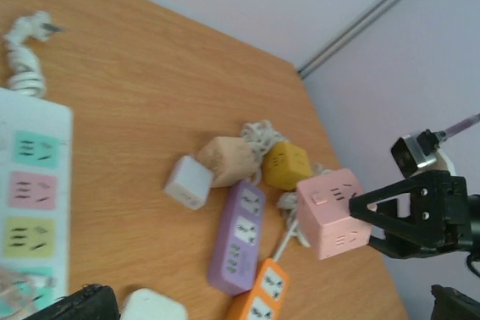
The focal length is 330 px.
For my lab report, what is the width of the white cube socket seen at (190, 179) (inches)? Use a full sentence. The white cube socket seen at (190, 179) is approximately 2.0 inches in width.
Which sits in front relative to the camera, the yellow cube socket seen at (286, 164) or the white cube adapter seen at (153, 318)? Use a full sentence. From the camera's viewpoint, the closer of the yellow cube socket seen at (286, 164) and the white cube adapter seen at (153, 318) is the white cube adapter.
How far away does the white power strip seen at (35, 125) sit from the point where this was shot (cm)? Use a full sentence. The distance from the camera to the white power strip seen at (35, 125) is 30.6 centimetres.
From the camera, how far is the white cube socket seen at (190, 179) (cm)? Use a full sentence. The distance from the camera to the white cube socket seen at (190, 179) is 41.7 centimetres.
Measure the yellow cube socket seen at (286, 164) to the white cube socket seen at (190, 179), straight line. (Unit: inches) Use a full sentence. Between the yellow cube socket seen at (286, 164) and the white cube socket seen at (190, 179), the distance is 7.0 inches.
